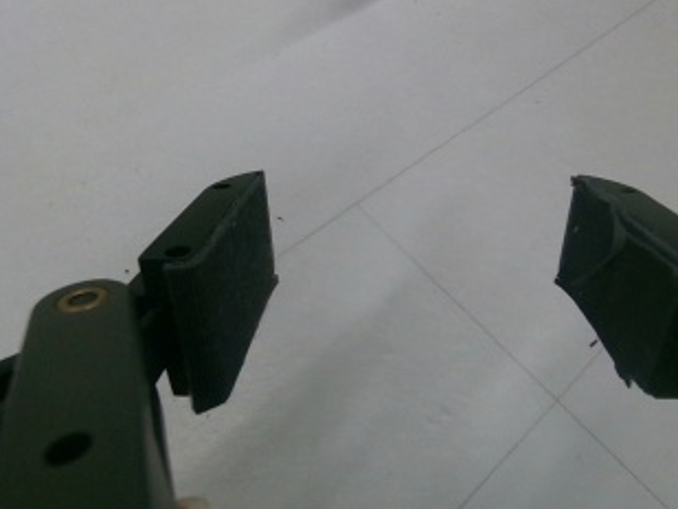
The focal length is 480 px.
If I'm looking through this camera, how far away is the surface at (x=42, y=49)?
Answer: roughly 217 mm
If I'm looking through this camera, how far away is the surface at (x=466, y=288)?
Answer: roughly 154 mm
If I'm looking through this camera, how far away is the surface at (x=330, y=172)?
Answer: roughly 179 mm
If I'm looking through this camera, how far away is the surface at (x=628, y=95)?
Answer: roughly 194 mm
